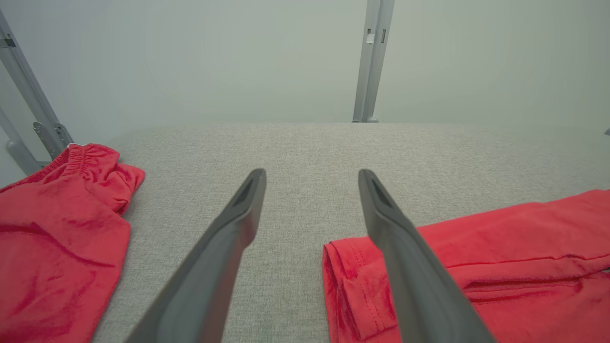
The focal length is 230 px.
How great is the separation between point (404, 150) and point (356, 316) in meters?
0.238

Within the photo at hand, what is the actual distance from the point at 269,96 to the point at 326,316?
52.5 cm

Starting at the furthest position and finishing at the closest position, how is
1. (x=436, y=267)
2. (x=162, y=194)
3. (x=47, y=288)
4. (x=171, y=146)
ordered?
1. (x=171, y=146)
2. (x=162, y=194)
3. (x=47, y=288)
4. (x=436, y=267)

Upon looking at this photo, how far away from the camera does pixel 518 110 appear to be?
61.7 cm

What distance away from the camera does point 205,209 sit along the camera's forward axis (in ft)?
0.782

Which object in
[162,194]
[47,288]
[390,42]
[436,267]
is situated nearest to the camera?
[436,267]

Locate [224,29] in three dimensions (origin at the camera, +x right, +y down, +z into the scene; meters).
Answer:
(-0.176, -0.303, 0.508)

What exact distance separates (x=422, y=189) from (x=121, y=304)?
0.296 metres

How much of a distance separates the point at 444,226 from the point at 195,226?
0.754 ft

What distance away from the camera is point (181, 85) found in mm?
577

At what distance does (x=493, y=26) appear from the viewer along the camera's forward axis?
1.661 feet

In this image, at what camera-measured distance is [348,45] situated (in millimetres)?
527

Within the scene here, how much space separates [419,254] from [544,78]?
0.816m

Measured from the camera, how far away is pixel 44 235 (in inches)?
7.04

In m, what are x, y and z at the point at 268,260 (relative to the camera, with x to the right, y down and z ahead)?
(-0.030, 0.079, 0.196)

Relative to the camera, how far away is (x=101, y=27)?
499 millimetres

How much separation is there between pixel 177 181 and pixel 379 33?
1.666 feet

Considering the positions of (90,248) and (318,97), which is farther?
(318,97)

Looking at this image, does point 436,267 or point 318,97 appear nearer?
point 436,267

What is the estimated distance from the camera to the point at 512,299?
6.46 inches

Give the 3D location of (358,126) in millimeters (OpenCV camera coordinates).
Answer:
(89, -66, 385)

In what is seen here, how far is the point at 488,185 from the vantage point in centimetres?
26.6

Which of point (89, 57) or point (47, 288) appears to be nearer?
point (47, 288)
